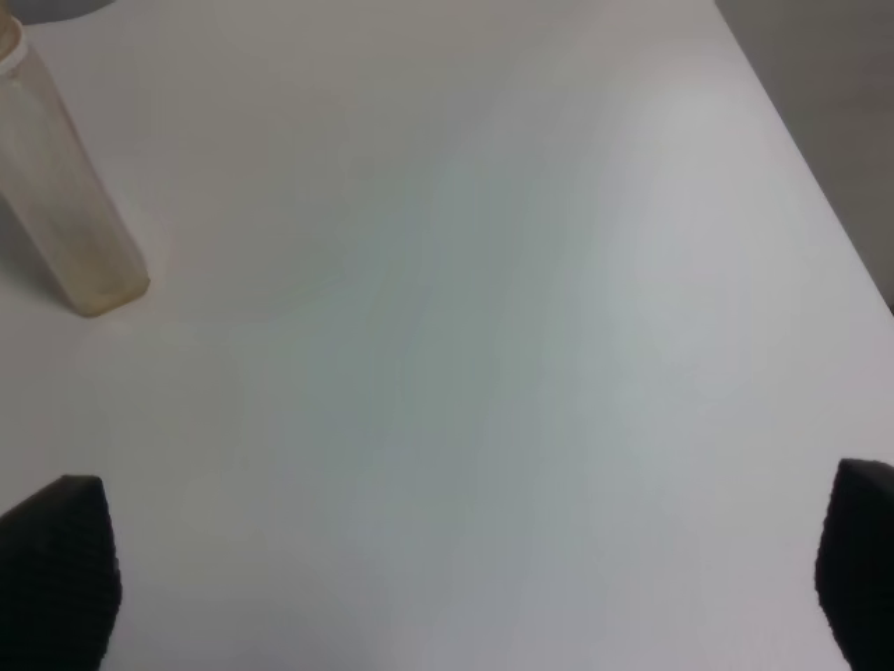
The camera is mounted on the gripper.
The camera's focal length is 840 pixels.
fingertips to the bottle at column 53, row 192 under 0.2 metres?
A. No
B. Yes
A

